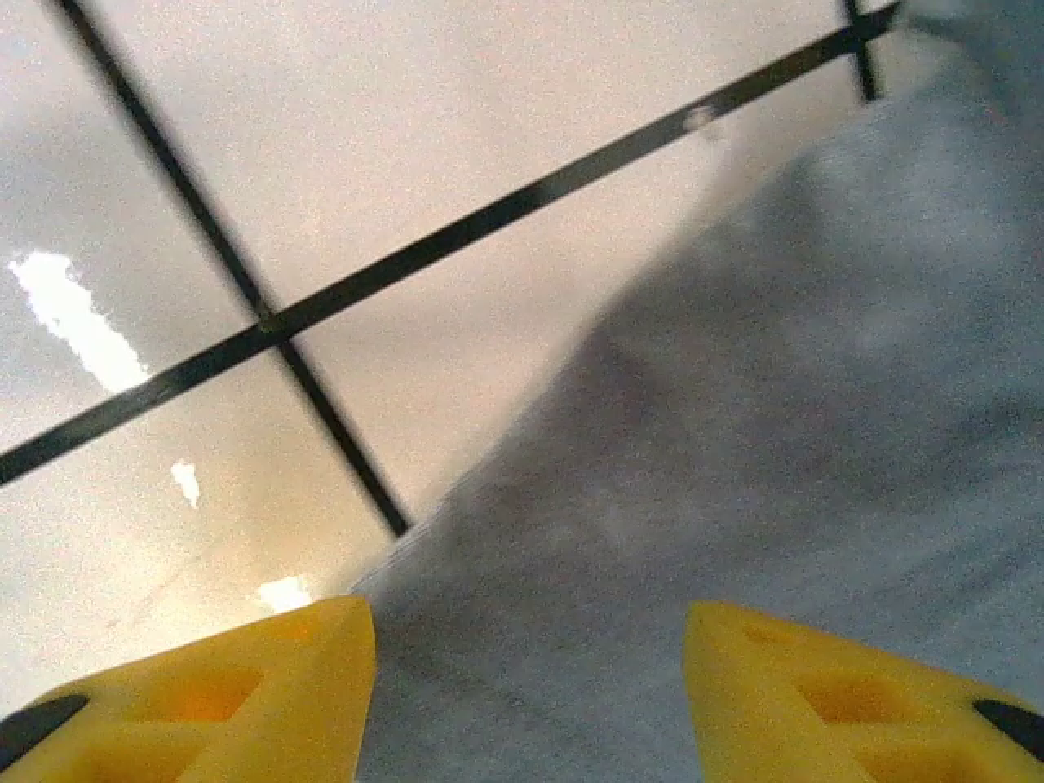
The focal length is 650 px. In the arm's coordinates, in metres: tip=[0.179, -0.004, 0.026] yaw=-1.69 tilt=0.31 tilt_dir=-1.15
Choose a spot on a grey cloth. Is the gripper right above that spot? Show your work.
Grey cloth: at (791, 431)
Where the gripper would land: (499, 564)
Offset right in the picture ≈ 0.053 m
Offset up in the picture ≈ 0.020 m
Picture right, in the arm's axes = (cos(yaw), sin(yaw)) = (cos(-1.69), sin(-1.69)) = (-0.119, -0.993)
Picture up, in the arm's axes = (-sin(yaw), cos(yaw)) = (0.993, -0.119)
Move = offset right × picture right + offset up × picture up = 0.053 × (-0.119, -0.993) + 0.020 × (0.993, -0.119) = (0.014, -0.055) m
Target = tip + move = (0.179, -0.004) + (0.014, -0.055) = (0.193, -0.059) m
Length of the move = √(0.014² + (-0.055)²) = 0.057 m
Lined up (within 0.02 m)? 0.057 ≥ 0.02, so no
